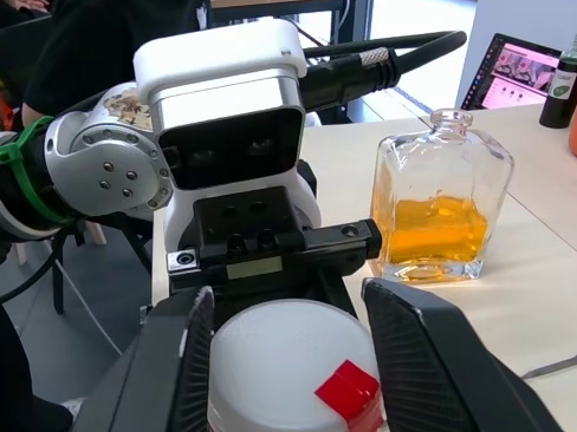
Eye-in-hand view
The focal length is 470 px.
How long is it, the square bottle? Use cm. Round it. 14cm
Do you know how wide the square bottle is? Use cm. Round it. 10cm
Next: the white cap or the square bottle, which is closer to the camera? The white cap
